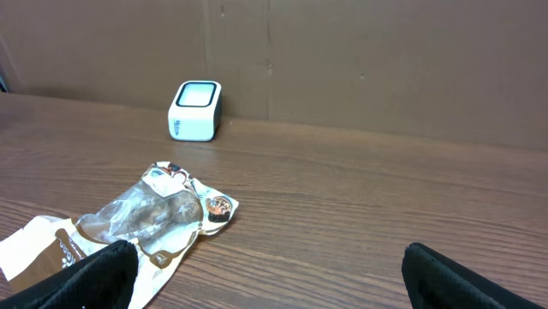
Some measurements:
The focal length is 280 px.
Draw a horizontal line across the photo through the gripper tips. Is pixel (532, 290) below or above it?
Below.

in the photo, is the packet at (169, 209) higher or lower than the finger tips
Higher.

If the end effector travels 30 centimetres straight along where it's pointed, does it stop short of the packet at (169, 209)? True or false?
False.

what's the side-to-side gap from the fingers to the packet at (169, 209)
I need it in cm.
Left 12.1 centimetres.

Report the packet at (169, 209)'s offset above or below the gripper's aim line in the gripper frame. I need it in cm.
Down 12.6 centimetres.

